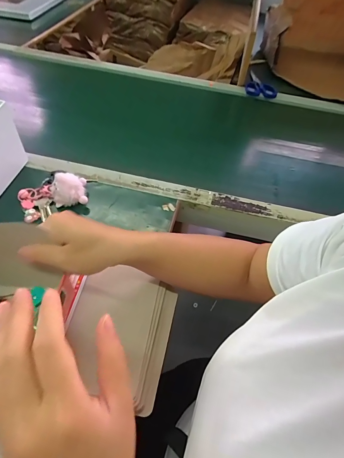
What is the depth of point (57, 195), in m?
0.474
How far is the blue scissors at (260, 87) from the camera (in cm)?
84.3
